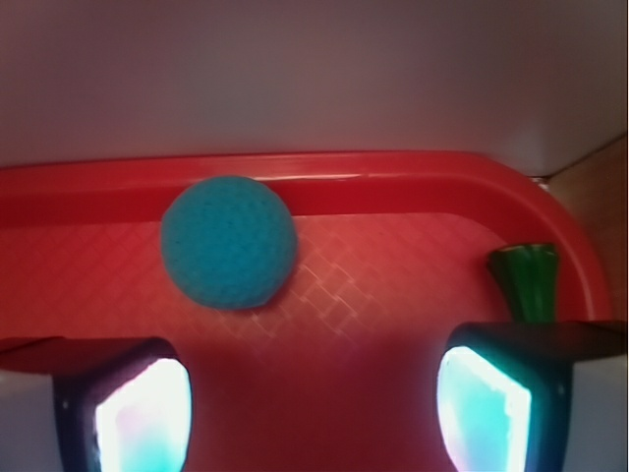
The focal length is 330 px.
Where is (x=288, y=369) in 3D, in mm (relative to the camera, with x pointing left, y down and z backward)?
(4, 46, -115)

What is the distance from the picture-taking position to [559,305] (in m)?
0.111

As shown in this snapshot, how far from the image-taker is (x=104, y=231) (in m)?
0.123

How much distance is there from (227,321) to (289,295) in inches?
0.96

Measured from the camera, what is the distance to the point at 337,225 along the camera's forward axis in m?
0.129

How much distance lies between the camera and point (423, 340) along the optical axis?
0.390 feet

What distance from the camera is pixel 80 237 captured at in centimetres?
12.3

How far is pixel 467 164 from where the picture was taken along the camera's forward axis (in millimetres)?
121

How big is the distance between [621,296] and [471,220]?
0.059 metres

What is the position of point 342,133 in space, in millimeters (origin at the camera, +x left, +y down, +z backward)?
(-15, -38, -114)

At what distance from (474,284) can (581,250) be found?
0.040 metres

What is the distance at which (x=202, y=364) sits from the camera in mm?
114

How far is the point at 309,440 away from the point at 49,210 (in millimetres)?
130

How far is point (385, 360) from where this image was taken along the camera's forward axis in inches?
4.61

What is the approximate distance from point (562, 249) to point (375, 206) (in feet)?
0.232

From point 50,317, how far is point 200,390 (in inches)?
2.53

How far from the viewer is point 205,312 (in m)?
0.118

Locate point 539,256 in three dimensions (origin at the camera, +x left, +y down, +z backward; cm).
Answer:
(-8.4, 0.5, -10.9)
